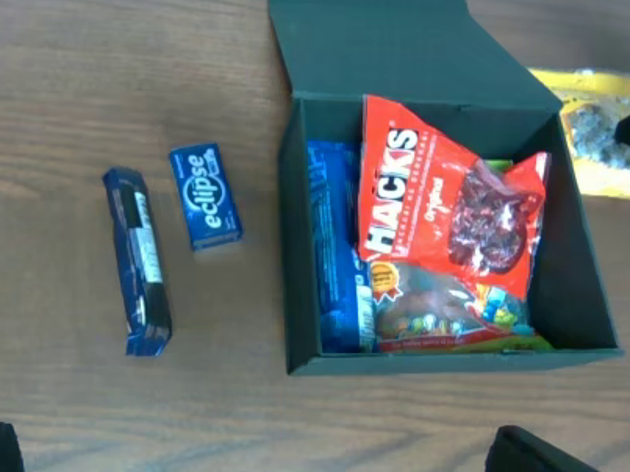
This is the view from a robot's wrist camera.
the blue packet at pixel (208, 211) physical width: 4cm
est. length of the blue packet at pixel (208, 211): 8cm
